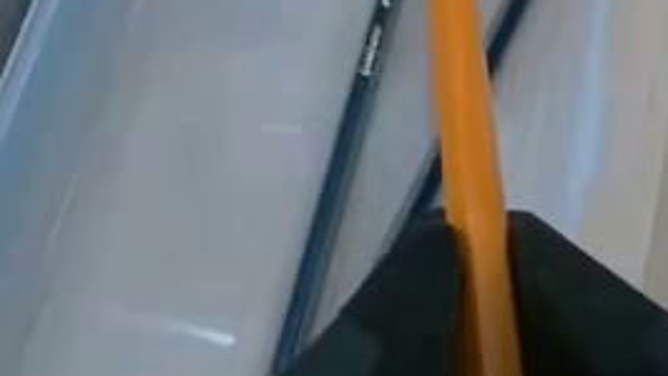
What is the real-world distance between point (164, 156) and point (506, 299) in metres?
0.143

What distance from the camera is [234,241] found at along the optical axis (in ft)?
0.680

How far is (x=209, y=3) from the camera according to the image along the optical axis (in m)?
0.227

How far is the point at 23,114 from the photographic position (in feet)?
0.642

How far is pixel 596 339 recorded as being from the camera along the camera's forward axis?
70mm

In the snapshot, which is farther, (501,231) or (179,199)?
(179,199)

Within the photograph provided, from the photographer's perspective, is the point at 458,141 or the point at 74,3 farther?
the point at 74,3

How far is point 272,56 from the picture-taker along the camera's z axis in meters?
0.220

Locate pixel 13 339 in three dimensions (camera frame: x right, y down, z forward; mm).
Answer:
(-76, 36, 206)

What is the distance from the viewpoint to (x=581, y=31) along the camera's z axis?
0.685 feet

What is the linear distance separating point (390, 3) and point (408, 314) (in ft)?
0.497

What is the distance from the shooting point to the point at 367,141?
209 mm

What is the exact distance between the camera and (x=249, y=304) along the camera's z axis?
0.663 feet

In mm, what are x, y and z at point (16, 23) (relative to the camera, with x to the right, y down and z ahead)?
(-88, -46, 232)

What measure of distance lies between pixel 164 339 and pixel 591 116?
0.119 metres

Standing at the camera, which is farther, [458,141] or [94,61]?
[94,61]

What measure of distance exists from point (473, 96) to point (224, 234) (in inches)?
4.39
